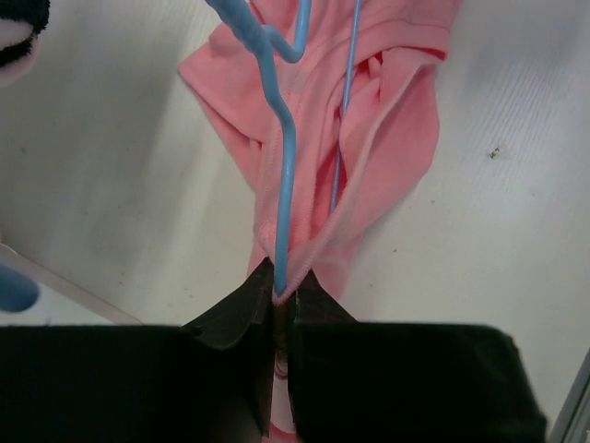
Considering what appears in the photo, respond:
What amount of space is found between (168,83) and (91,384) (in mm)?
280

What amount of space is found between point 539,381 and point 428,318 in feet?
0.308

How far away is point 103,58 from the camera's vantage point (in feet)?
0.909

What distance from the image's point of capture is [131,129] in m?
0.278

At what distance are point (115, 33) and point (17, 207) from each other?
0.158m

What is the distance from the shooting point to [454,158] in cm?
26.0

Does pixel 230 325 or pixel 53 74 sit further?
pixel 53 74

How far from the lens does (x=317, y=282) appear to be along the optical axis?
115 millimetres

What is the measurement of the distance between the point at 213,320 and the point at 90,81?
0.273 m

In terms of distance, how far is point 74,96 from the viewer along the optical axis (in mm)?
281

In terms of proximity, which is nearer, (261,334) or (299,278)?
(261,334)

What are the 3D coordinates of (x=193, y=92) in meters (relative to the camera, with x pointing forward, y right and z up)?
(0.273, -0.078, 0.096)

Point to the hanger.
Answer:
[285, 175]

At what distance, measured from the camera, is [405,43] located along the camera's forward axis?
0.229 meters

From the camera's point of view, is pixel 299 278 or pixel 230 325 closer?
pixel 230 325

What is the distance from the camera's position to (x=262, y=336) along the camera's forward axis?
9.6cm

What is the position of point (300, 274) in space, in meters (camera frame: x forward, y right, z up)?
(0.122, 0.001, -0.017)

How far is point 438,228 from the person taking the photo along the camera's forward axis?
10.38 inches
